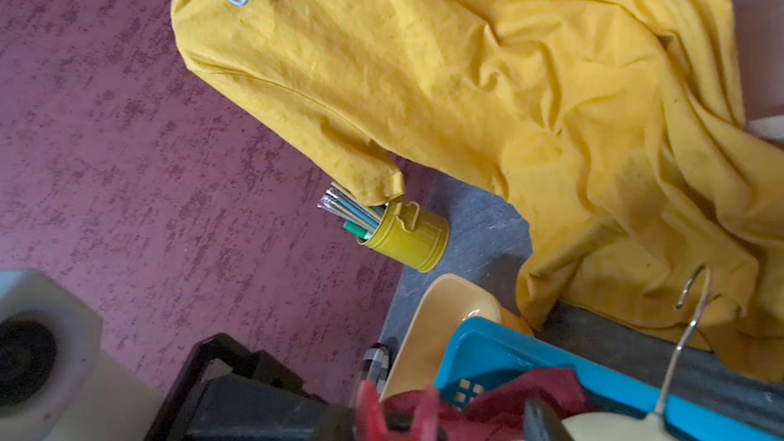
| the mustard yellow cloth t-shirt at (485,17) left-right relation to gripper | Right |
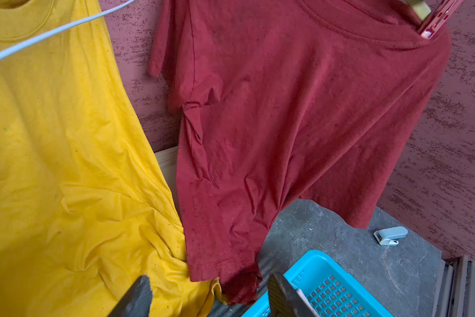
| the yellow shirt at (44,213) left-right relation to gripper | Left |
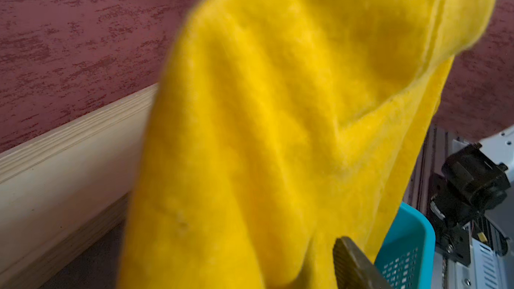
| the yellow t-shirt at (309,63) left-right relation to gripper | Right |
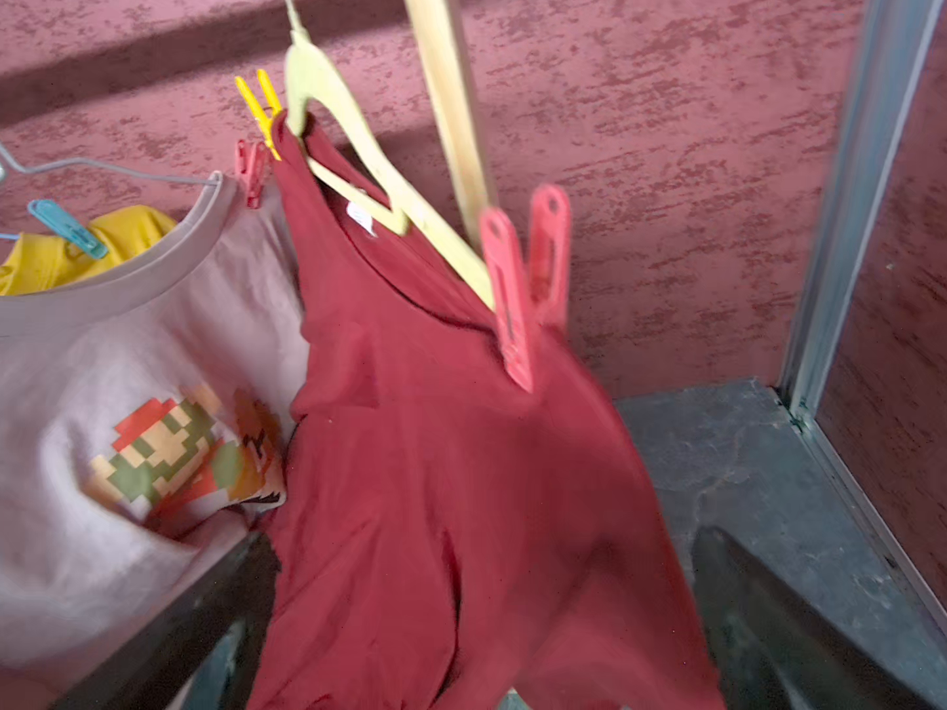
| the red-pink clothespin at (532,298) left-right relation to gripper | Right |
